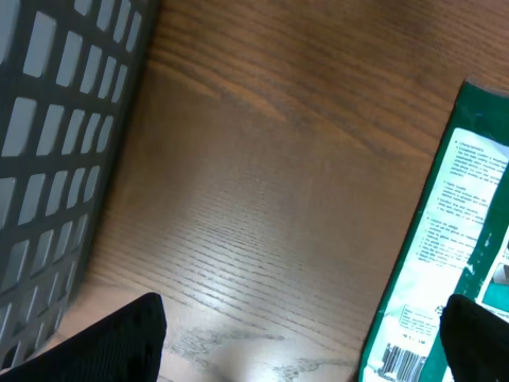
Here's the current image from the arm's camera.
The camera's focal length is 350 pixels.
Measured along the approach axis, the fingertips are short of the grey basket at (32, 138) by 82mm.
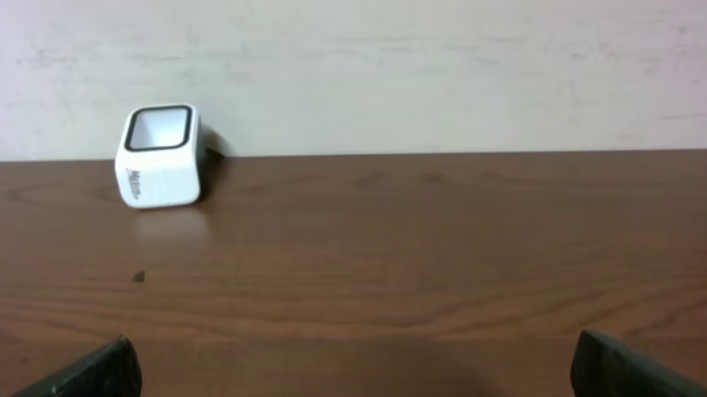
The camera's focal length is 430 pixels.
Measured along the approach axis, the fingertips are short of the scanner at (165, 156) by 387mm.
